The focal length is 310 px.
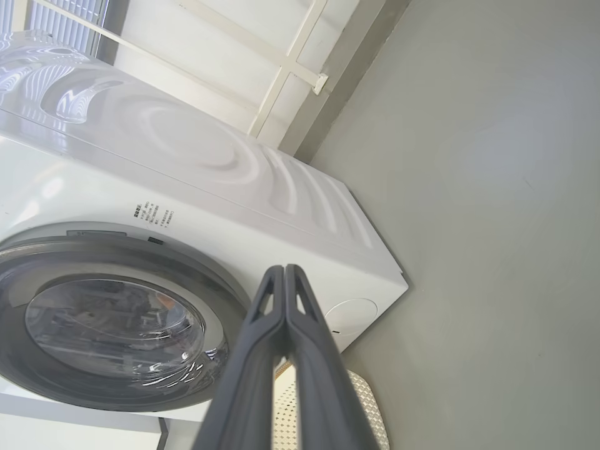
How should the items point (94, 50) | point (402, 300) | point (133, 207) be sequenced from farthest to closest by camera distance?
point (94, 50) > point (402, 300) > point (133, 207)

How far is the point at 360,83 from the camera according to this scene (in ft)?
3.257

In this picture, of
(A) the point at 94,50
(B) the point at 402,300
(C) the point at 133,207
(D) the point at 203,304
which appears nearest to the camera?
(C) the point at 133,207

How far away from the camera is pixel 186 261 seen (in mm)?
386

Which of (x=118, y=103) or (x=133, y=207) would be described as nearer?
(x=133, y=207)

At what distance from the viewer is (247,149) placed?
0.610 meters

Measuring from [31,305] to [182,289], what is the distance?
22.9 cm

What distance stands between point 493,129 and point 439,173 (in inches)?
4.43

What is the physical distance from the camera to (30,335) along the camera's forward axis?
0.435 meters

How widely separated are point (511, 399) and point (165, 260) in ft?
1.503

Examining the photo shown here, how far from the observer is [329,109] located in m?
1.002

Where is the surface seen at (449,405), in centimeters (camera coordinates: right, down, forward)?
(21.2, 25.7, 43.9)

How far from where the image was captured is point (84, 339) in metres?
0.504

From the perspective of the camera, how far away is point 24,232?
341 millimetres

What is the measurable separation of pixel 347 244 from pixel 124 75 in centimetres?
53.1

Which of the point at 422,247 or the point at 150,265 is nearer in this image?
the point at 150,265

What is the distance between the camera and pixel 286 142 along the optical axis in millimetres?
1120

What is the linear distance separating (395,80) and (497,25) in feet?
0.883

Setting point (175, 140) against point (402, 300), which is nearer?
point (175, 140)

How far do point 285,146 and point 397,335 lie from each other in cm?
77.8

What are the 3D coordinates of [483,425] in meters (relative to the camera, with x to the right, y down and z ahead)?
(0.234, 0.255, 0.393)

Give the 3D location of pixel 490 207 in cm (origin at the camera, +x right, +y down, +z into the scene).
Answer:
(29.7, -2.8, 49.0)

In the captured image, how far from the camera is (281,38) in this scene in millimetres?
972
